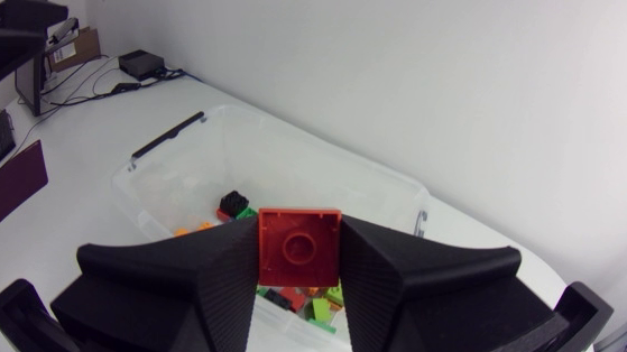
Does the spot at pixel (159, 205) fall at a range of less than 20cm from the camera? No.
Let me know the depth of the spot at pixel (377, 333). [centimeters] 5.4cm.
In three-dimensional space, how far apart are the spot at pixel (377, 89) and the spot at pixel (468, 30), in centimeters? 21.4cm.
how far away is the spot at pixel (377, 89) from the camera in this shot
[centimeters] 46.7cm.
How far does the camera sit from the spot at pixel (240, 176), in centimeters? 36.2cm.
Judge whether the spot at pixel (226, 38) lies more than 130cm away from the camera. No.
